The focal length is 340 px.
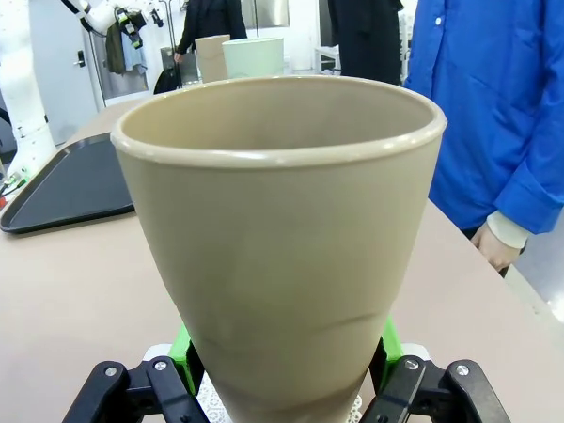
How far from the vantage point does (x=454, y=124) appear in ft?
1.662

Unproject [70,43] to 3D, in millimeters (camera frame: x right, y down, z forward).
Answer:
(-2501, -2010, 3162)

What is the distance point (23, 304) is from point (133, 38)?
938mm

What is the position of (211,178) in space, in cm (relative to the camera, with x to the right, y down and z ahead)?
(-1.1, -0.5, 5.1)

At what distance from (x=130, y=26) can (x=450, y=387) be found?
3.795ft

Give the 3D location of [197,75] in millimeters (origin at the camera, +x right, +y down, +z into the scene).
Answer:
(-992, -1608, 3739)

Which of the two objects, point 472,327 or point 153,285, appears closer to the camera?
point 472,327

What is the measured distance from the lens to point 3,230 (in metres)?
0.335

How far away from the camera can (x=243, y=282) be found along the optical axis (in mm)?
63

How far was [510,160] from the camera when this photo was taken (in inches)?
17.58

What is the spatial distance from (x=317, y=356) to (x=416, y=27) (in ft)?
2.151

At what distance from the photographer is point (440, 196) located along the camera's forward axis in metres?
0.566

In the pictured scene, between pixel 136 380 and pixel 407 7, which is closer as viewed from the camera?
pixel 136 380

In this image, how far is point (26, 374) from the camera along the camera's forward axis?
7.11 inches

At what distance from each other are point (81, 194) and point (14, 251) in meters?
0.128

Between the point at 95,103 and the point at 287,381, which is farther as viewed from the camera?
the point at 95,103

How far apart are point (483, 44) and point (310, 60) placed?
13.096ft

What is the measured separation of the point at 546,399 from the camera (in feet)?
0.453

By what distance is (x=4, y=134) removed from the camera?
11.854 ft

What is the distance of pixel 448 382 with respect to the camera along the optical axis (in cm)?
8.2

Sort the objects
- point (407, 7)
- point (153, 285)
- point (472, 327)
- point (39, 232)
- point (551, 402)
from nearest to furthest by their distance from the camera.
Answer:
point (551, 402) → point (472, 327) → point (153, 285) → point (39, 232) → point (407, 7)

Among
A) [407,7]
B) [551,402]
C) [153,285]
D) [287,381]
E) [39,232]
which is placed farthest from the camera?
[407,7]

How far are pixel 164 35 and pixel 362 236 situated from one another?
4198 millimetres
